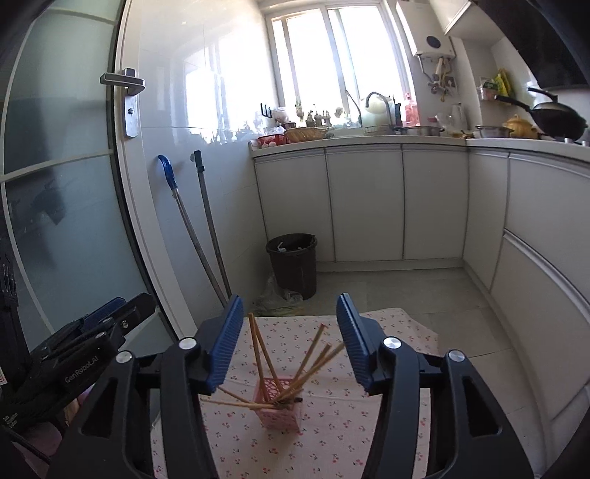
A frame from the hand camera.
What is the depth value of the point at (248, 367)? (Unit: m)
around 0.492 m
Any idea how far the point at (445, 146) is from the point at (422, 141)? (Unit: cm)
around 13.8 cm
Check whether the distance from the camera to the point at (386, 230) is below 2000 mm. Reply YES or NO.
YES
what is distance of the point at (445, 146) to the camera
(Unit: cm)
around 90.1 cm
